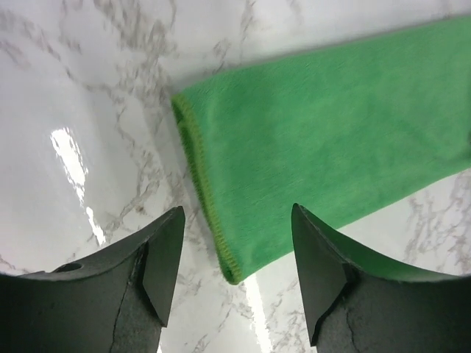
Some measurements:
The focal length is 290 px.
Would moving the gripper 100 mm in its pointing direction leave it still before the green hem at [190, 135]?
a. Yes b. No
b. No
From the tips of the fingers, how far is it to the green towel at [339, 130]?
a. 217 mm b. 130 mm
b. 130 mm
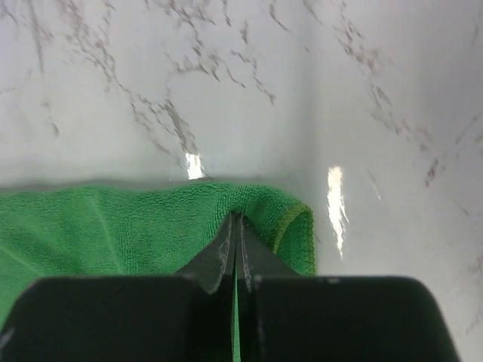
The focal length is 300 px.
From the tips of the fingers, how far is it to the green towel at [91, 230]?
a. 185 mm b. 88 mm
b. 88 mm
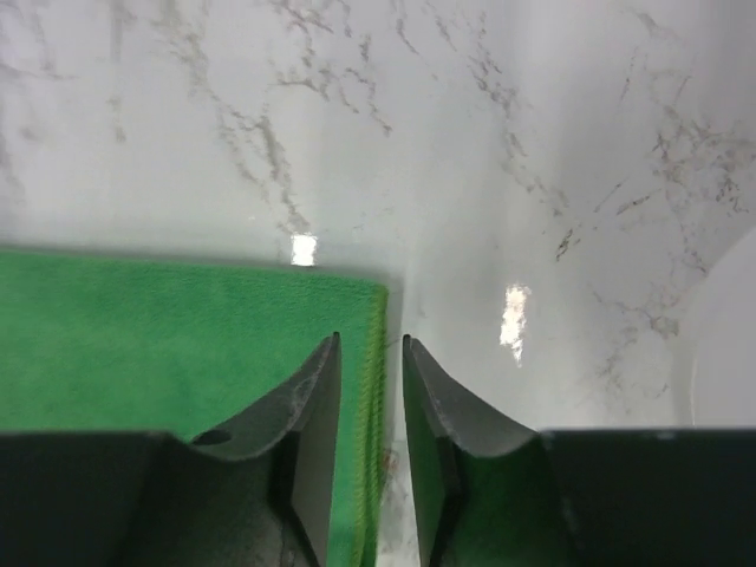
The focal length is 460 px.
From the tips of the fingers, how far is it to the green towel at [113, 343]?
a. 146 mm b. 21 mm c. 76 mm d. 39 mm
a. 146 mm
